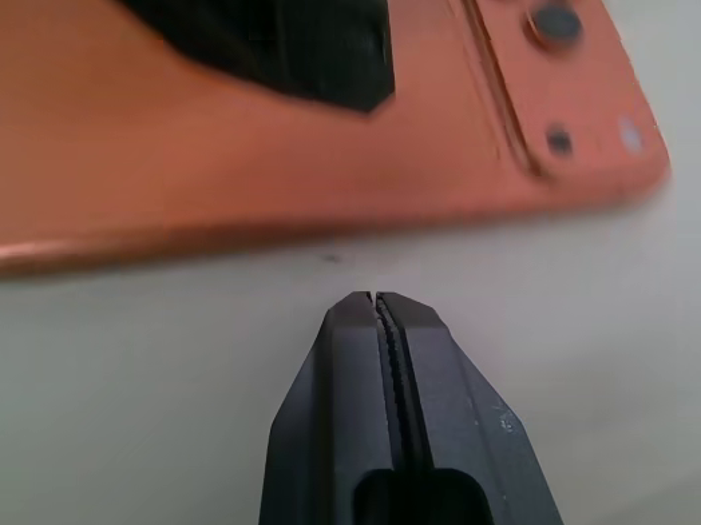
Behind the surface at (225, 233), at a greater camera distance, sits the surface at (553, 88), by 0.030 m.
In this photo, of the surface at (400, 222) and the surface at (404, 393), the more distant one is the surface at (400, 222).
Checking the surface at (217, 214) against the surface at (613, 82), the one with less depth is the surface at (217, 214).
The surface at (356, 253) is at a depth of 0.106 m.
